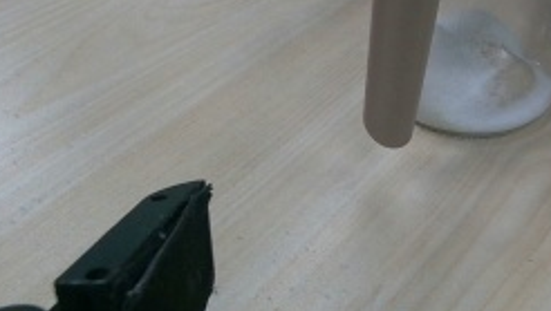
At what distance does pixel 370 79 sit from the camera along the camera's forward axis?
0.144 meters

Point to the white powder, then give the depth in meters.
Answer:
[482, 90], 0.175 meters

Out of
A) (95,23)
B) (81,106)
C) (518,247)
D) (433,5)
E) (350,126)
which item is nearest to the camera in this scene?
(433,5)

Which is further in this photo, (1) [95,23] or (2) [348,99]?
(1) [95,23]

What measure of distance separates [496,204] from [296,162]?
0.076 meters

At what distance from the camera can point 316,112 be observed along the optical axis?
0.205 meters

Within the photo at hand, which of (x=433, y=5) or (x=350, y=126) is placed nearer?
(x=433, y=5)

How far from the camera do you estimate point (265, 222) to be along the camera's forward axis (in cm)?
17.1

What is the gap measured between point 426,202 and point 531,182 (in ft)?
0.136

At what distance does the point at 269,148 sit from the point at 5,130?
4.23 inches

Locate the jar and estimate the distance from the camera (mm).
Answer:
(527,14), 147 mm

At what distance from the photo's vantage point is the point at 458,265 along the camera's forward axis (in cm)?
15.1

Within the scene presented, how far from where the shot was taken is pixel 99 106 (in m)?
0.220

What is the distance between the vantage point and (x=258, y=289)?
155 millimetres

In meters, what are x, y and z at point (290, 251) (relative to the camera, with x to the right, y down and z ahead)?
(0.005, 0.032, 0.163)

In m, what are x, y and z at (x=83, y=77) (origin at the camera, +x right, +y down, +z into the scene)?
(-0.084, -0.035, 0.233)

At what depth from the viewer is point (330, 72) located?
0.220m

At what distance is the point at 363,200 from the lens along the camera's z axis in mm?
173

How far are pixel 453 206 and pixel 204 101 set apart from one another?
11.2cm
